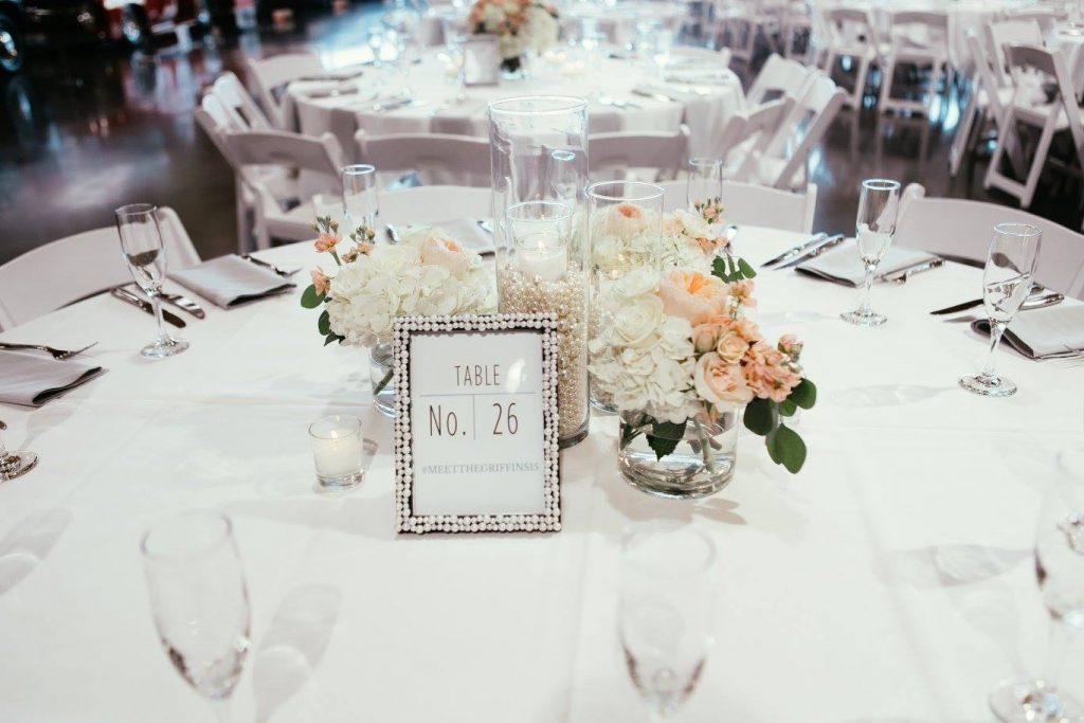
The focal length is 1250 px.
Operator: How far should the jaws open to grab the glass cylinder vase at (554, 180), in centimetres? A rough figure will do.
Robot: around 9cm
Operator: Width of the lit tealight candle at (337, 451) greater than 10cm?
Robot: no
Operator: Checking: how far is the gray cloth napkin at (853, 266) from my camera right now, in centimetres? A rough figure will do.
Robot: around 177cm
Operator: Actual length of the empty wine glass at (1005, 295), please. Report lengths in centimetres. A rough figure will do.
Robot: around 19cm
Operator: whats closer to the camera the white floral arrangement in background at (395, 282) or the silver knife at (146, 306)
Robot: the white floral arrangement in background
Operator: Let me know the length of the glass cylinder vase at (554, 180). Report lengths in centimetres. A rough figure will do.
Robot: around 34cm
